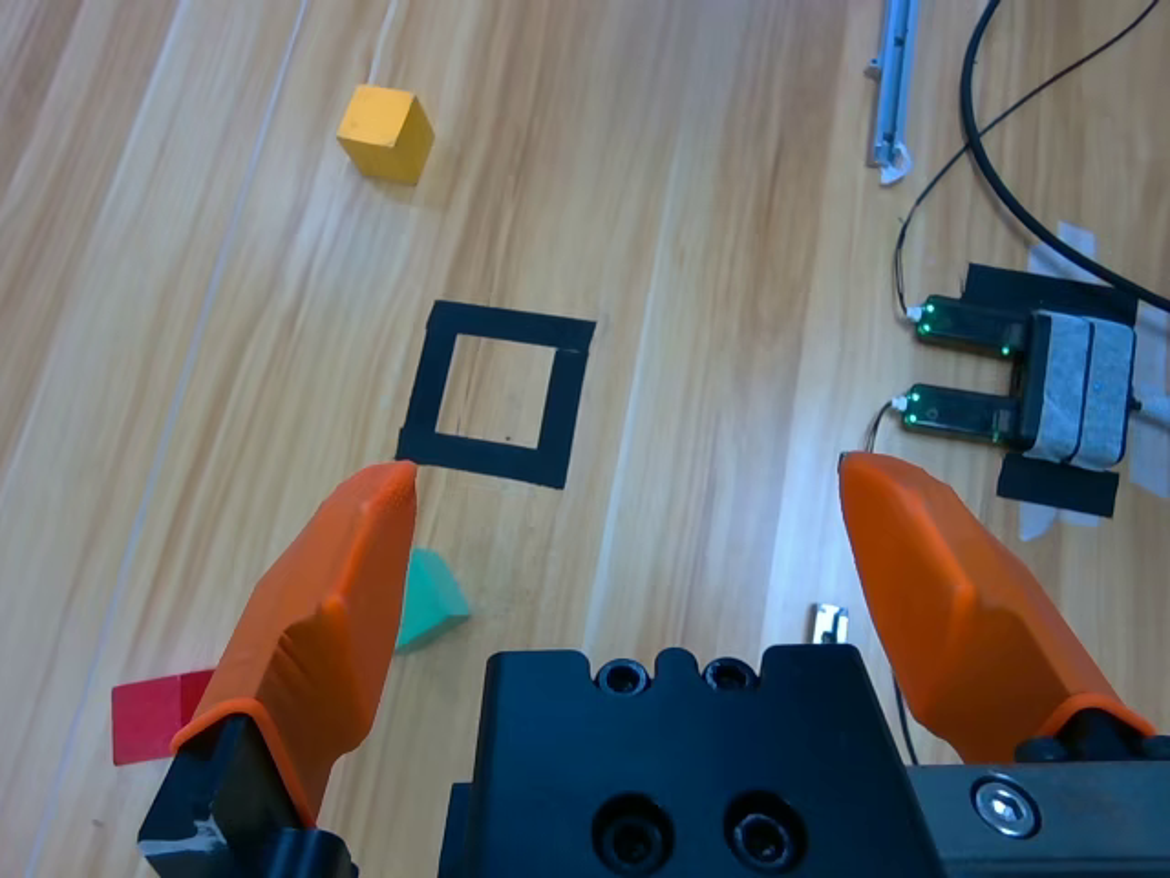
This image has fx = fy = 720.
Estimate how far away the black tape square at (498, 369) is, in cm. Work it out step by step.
Real size ≈ 10.0 cm
Endpoints: (479, 473), (510, 311)
Size in the image = √((510 - 479)² + (473 - 311)²) = 165 px
Distance from the camera = focal length × real size / size in the image = 720 × 10.0 / 165 = 43.6 cm
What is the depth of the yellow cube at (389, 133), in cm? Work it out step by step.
Real size ≈ 5.5 cm
Endpoints: (342, 122), (430, 144)
Size in the image = √((430 - 342)² + (144 - 122)²) = 91 px
Distance from the camera = focal length × real size / size in the image = 720 × 5.5 / 91 = 43.5 cm
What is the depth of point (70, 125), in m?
0.52
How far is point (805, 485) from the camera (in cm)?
38.8
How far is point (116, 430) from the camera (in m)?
0.45
